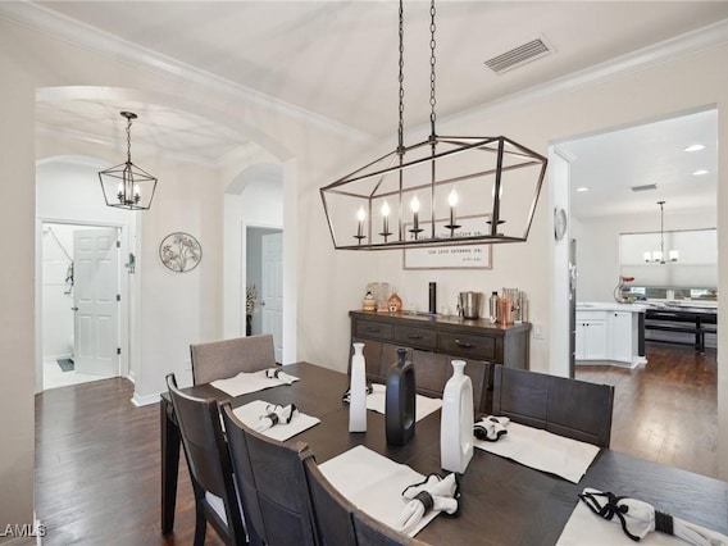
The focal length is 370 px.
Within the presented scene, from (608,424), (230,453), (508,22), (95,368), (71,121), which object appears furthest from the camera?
(95,368)

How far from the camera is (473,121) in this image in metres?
3.18

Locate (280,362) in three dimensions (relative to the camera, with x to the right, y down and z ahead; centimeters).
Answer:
(-130, 138, 576)

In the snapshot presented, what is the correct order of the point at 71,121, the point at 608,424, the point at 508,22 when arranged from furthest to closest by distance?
the point at 71,121 → the point at 508,22 → the point at 608,424

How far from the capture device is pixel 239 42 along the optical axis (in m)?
2.22

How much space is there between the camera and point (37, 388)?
4.38 m

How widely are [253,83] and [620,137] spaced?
11.4ft

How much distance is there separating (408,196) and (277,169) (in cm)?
185

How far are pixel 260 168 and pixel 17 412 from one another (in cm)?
299

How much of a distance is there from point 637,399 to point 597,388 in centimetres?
365

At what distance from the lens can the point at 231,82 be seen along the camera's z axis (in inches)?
106

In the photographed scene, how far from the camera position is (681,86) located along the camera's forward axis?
2.21 m

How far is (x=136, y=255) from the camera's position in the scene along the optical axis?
164 inches

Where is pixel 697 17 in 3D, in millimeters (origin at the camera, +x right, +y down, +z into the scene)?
(1792, -1372, 1975)

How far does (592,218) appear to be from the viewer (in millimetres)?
8888

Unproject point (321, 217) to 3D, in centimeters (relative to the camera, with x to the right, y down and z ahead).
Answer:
(-39, -51, 342)

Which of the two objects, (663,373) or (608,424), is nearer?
(608,424)

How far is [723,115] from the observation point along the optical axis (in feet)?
6.77

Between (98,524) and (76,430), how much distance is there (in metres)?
1.68

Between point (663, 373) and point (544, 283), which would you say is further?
point (663, 373)

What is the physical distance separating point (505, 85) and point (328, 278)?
2.13 metres

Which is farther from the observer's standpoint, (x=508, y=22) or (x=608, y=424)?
(x=508, y=22)

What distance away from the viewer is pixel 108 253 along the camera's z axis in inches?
201
